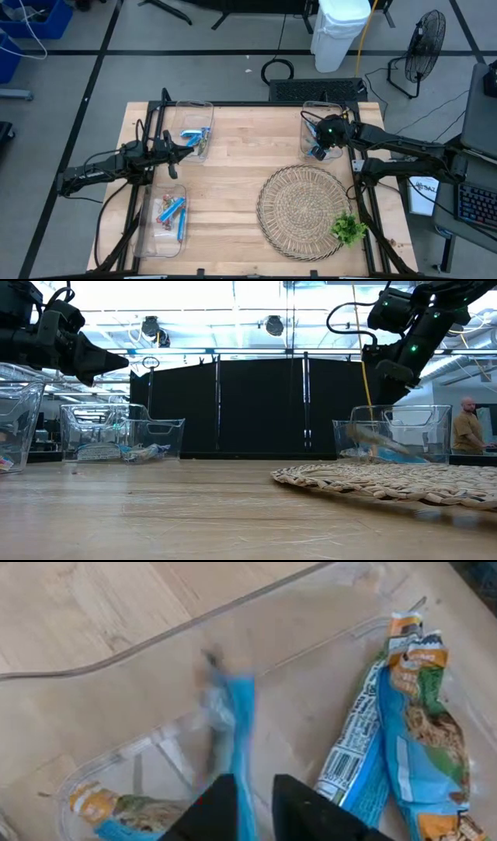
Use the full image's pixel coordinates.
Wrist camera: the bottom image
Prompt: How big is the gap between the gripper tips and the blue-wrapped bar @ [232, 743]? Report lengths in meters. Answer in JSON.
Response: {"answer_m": 0.112}

